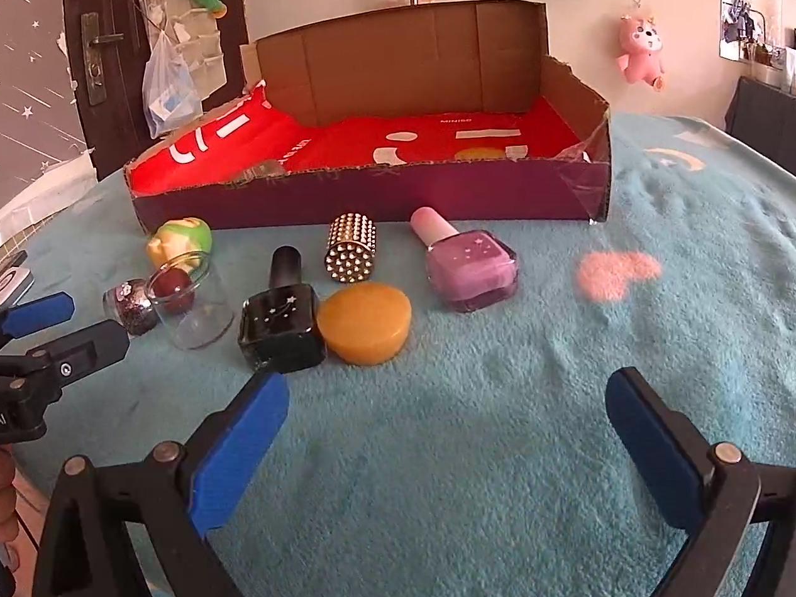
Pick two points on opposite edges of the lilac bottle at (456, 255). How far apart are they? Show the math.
True size ≈ 3.5 cm
Edges: (426, 266), (500, 241)
Apparent size = √((500 − 426)² + (266 − 241)²) = 78 px
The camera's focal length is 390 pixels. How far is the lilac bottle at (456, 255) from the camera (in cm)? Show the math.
Distance from the camera = focal length × true size / apparent size = 390 × 3.5 / 78 = 17.5 cm
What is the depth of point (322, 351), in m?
0.146
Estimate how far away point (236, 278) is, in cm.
20.2
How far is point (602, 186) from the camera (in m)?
0.205
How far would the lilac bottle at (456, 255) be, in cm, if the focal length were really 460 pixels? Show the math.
Distance from the camera = focal length × true size / apparent size = 460 × 3.5 / 78 = 20.6 cm
